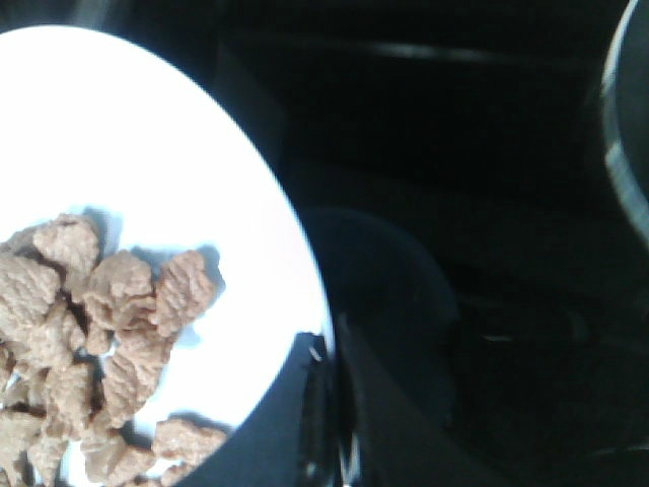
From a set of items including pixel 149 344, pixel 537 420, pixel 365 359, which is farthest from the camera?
pixel 537 420

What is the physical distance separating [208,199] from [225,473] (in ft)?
0.276

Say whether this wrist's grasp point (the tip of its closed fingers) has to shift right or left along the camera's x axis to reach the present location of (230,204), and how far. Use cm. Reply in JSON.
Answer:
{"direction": "left", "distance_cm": 2.7}

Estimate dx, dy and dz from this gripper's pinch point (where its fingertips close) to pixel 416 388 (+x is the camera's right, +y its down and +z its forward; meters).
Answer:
(0.029, 0.021, 0.052)

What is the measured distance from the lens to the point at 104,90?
5.24 inches

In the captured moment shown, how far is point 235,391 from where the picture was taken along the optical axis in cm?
13.7

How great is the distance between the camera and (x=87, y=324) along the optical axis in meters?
0.149

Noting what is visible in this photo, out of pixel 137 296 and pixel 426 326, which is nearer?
pixel 137 296

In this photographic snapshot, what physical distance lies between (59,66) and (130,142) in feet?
0.085

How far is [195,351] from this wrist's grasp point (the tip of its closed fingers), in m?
0.047

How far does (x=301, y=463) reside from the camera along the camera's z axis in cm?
6.6

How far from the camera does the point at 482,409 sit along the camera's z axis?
16.9cm

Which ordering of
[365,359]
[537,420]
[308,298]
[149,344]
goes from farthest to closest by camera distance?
[537,420] → [149,344] → [308,298] → [365,359]

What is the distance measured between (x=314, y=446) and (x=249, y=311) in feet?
0.221

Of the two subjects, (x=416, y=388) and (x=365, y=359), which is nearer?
(x=365, y=359)

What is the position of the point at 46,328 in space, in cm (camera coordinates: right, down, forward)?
(-8.0, 2.8, 14.7)

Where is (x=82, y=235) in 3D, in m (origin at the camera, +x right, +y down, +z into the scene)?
(-0.071, 0.001, 0.150)

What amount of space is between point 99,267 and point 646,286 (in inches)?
6.61

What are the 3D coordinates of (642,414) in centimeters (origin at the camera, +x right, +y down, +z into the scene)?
(9.8, 5.6, 15.4)

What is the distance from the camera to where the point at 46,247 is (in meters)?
0.151

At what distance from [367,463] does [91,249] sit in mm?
115

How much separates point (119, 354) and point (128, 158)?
0.185 ft

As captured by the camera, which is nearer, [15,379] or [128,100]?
[128,100]

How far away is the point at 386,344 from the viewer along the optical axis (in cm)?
17.1

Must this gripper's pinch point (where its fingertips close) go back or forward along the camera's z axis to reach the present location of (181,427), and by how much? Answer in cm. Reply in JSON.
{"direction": "forward", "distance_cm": 2.4}

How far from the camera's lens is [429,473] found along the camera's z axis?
63mm

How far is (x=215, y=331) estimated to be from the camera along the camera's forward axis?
140mm
